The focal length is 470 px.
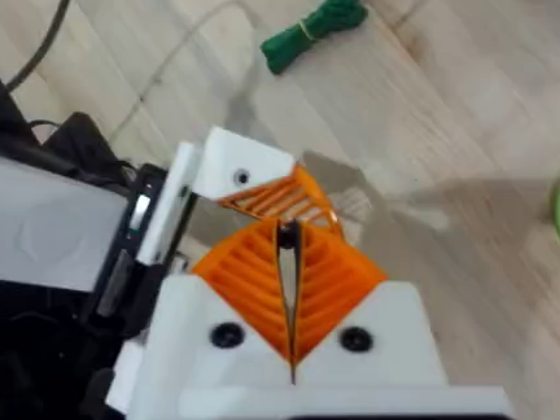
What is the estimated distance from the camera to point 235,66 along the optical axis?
0.449 metres

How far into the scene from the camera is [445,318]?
0.401 m

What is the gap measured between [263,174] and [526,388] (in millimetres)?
292

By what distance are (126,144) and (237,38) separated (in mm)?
159

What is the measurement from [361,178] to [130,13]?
0.290 metres

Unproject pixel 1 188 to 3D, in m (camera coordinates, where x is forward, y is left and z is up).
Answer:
(0.215, 0.126, 0.010)

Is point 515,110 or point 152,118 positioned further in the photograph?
point 152,118

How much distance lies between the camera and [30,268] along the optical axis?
0.760 ft

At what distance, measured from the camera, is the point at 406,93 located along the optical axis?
400 millimetres

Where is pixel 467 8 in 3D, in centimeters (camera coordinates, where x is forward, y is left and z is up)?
(38.1, -15.1, 16.3)

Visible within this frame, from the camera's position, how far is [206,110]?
461 millimetres

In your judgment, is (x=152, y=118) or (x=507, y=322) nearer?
(x=507, y=322)

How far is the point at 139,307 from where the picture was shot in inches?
10.66

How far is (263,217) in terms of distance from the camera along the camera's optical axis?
0.269m

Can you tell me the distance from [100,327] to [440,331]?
275 millimetres

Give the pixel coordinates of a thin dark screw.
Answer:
(285, 239)

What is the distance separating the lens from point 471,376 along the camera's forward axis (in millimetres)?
397

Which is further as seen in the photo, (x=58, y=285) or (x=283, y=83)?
(x=283, y=83)
